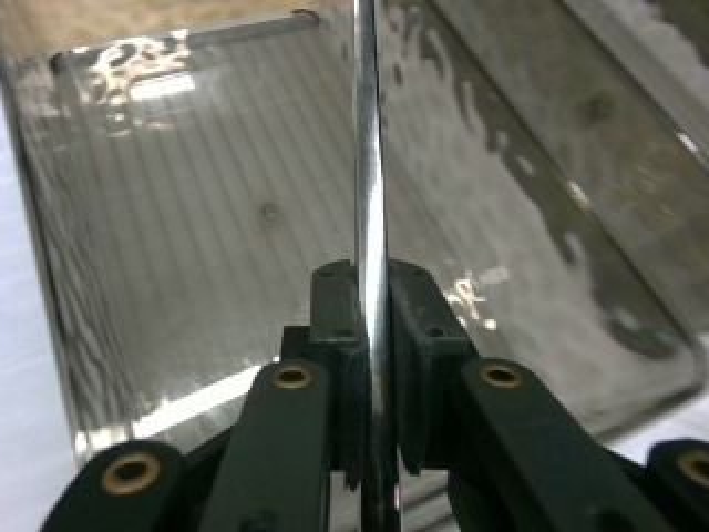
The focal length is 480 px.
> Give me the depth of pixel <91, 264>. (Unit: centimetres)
around 18.4 cm
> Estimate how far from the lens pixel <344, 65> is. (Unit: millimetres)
around 270 mm
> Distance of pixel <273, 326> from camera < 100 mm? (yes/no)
no
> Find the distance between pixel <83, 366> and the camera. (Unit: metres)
around 0.118 m
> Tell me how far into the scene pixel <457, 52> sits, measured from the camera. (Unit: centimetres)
around 18.3 cm
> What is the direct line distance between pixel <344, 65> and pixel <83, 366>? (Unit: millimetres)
around 215 mm
